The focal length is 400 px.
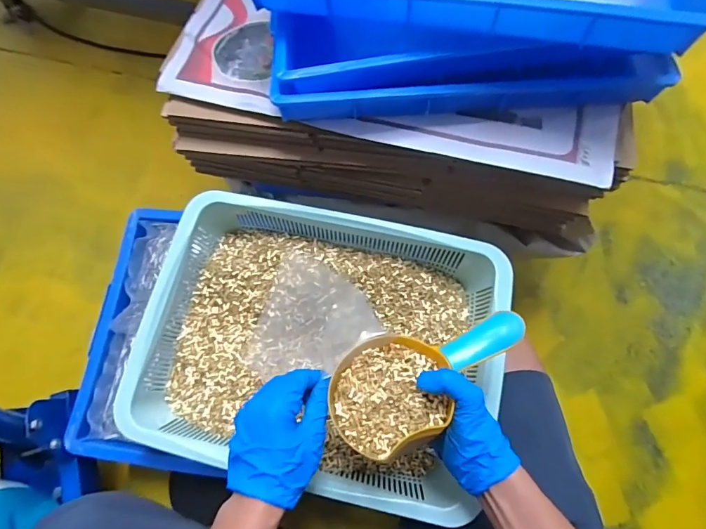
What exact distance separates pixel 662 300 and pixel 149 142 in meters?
1.10

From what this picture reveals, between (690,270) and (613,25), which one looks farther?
(690,270)

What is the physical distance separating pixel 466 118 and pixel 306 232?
0.845ft

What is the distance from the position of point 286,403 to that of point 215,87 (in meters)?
0.38

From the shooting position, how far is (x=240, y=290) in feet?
1.79

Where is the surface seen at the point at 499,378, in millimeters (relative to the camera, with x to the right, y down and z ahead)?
(165, 129, 460)

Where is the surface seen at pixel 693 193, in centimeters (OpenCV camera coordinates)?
(72.8, -15.2, 86.9)

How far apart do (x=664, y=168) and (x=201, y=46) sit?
99.8cm

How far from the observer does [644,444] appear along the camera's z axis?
730mm

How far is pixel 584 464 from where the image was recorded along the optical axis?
0.72m

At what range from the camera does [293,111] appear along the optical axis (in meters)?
0.44

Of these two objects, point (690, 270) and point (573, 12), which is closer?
point (573, 12)

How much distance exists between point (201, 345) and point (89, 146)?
1.942ft

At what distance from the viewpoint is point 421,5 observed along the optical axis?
372 millimetres

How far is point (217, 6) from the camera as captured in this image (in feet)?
1.74

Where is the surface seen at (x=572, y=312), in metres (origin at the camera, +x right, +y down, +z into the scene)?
(0.428, 0.093, 0.796)

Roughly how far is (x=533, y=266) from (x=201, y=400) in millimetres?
643

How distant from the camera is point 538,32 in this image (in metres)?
0.37

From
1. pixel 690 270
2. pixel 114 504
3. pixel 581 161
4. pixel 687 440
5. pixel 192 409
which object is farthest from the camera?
pixel 690 270

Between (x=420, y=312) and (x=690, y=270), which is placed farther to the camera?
(x=690, y=270)

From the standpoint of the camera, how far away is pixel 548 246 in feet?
1.91

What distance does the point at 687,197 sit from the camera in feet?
2.83

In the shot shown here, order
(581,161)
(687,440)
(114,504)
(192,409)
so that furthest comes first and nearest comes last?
(687,440) → (192,409) → (581,161) → (114,504)
